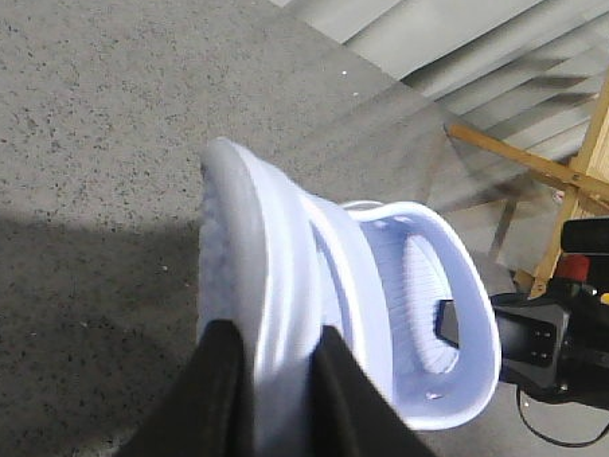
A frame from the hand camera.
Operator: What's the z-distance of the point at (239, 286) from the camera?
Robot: 117 millimeters.
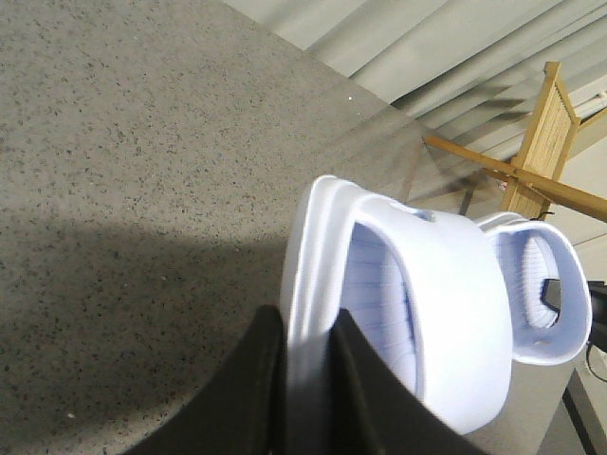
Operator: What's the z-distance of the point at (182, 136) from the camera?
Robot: 371 millimeters.
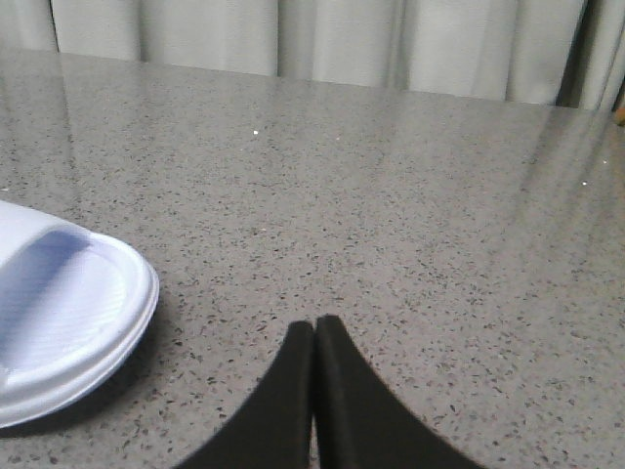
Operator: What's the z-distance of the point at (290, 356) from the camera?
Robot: 94 millimeters.
